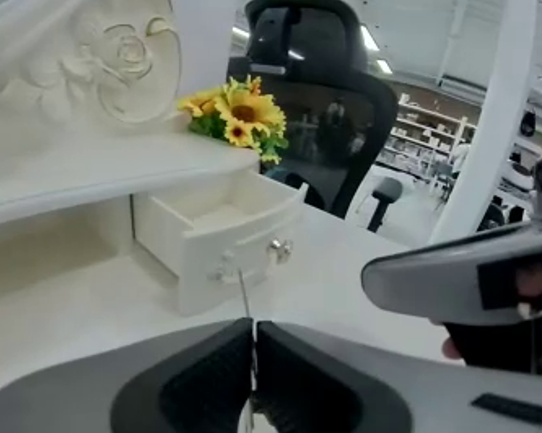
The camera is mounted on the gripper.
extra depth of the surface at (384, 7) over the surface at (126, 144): 223.6 cm.
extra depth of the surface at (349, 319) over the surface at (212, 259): 4.5 cm.
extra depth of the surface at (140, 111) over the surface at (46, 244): 6.9 cm.
